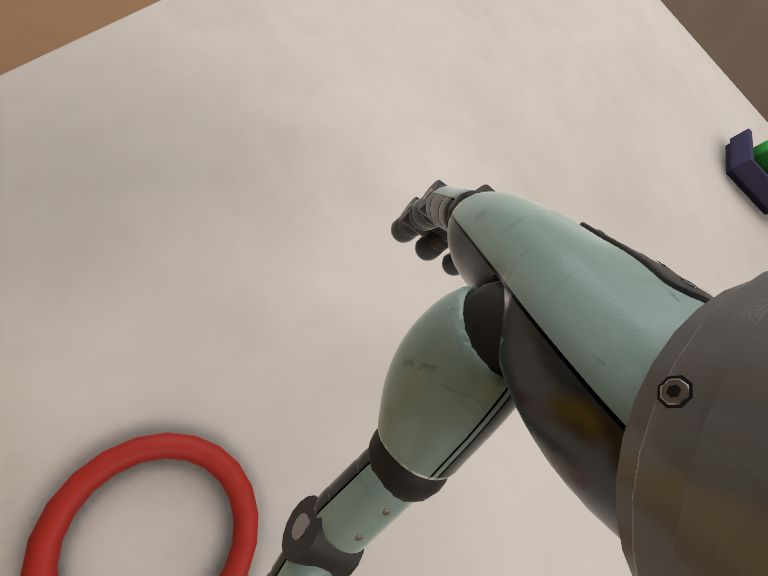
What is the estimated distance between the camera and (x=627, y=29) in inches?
28.96

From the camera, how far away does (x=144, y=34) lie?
0.283 m

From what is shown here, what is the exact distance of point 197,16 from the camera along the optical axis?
0.308 metres

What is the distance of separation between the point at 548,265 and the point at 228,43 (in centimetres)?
32.5

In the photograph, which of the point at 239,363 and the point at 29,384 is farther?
the point at 239,363

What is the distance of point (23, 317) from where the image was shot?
0.200 m

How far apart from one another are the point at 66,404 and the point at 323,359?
12.8cm

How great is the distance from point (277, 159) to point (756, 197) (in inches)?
32.35

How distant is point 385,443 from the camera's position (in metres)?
0.106

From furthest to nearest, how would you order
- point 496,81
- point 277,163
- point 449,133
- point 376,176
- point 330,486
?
point 496,81
point 449,133
point 376,176
point 277,163
point 330,486

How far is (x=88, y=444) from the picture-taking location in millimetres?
195

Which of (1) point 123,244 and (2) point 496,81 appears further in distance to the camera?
(2) point 496,81

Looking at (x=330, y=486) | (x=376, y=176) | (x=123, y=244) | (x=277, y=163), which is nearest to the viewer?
(x=330, y=486)

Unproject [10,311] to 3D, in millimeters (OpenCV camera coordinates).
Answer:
(-174, 11, 198)

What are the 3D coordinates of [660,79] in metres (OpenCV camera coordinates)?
(0.471, -0.355, 0.727)

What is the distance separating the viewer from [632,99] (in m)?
0.639

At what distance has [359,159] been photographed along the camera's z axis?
335 mm

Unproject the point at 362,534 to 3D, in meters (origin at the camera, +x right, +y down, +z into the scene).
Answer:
(-0.006, 0.064, 0.111)

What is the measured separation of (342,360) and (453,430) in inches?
7.11

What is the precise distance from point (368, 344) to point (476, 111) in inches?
11.21

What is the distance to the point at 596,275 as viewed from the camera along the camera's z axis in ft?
0.242

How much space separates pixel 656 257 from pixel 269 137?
0.459m

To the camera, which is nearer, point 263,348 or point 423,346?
point 423,346
